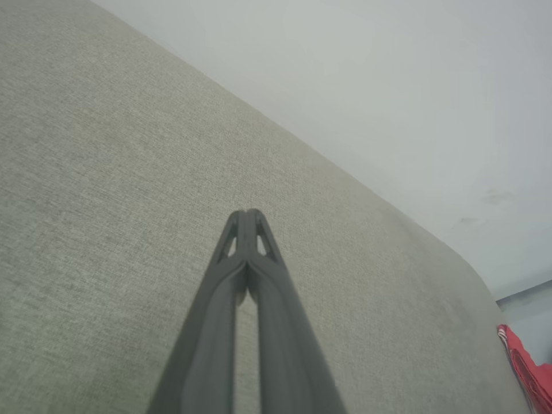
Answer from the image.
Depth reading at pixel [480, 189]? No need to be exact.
roughly 76 cm
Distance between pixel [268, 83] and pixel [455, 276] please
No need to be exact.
roughly 52 cm
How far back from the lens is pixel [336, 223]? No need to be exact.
roughly 35 cm
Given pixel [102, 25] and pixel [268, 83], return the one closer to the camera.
pixel [102, 25]
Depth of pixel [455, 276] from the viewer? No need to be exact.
roughly 51 cm
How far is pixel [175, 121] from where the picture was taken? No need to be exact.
roughly 28 cm
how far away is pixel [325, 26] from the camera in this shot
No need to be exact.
roughly 52 cm
